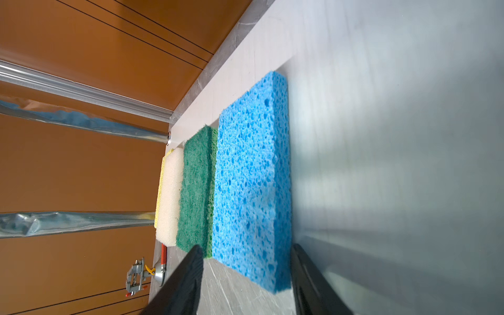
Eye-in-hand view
the skewed blue sponge at x=251, y=239 from gripper fingertips: 0.016 meters
end effector line-up move for the dark green sponge at x=200, y=150: 0.052 meters to the left, 0.005 meters up
end effector to the dark green sponge at x=200, y=150 axial: 0.111 meters
